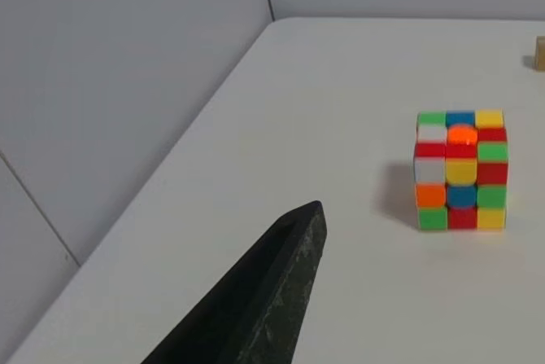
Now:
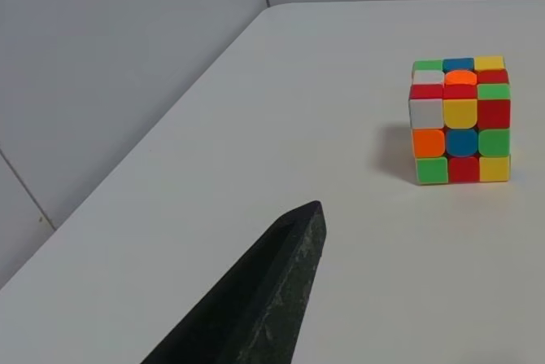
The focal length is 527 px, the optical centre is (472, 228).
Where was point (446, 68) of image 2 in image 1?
[448, 123]
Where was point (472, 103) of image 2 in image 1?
[472, 162]
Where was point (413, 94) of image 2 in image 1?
[417, 152]
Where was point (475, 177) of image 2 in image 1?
[473, 226]
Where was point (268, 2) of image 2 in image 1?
[273, 14]
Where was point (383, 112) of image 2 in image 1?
[386, 148]
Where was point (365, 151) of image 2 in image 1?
[369, 191]
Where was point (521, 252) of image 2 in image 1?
[513, 305]
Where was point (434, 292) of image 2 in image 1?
[433, 345]
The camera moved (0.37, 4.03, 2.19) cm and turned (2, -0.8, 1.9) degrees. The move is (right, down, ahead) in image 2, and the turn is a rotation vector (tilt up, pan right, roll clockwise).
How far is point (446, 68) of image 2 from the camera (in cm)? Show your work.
Match in image 1: (448, 123)
Lens distortion: small
Without the rotation = (448, 123) rotated by (-2, 0.8, -1.9) degrees = (452, 143)
Parallax in y = 143 - 68 = 75 px
Pixels from centre = 143 - 228 = -85 px
Depth = (focal length × move down - pixels from centre × move ahead) / parallax = (527 × 4.03 - (-85) × 2.19) / 75 = (2123.81 - (-186.15)) / 75 = 2309.96 / 75 = 30.8 cm
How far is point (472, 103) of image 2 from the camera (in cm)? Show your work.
Match in image 1: (472, 162)
Lens distortion: small
Without the rotation = (472, 162) rotated by (-2, 0.8, -1.9) degrees = (477, 181)
Parallax in y = 181 - 103 = 78 px
Pixels from centre = 181 - 228 = -47 px
Depth = (focal length × move down - pixels from centre × move ahead) / parallax = (527 × 4.03 - (-47) × 2.19) / 78 = (2123.81 - (-102.93)) / 78 = 2226.74 / 78 = 28.5 cm
